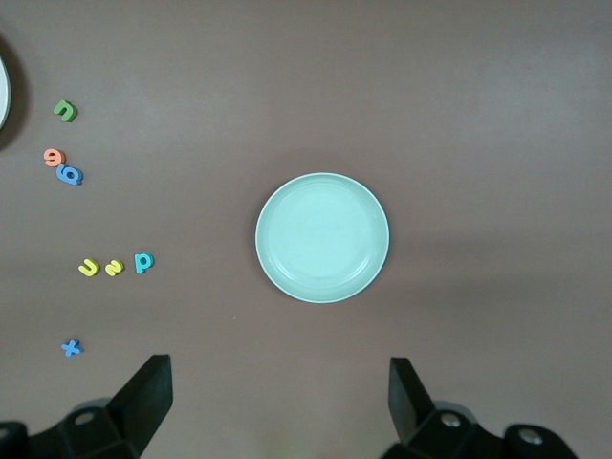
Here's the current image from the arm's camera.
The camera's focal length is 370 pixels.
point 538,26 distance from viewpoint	52.2 centimeters
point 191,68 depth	52.8 centimeters
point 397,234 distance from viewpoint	57.5 centimeters
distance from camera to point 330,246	57.2 centimeters
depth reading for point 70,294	58.9 centimeters
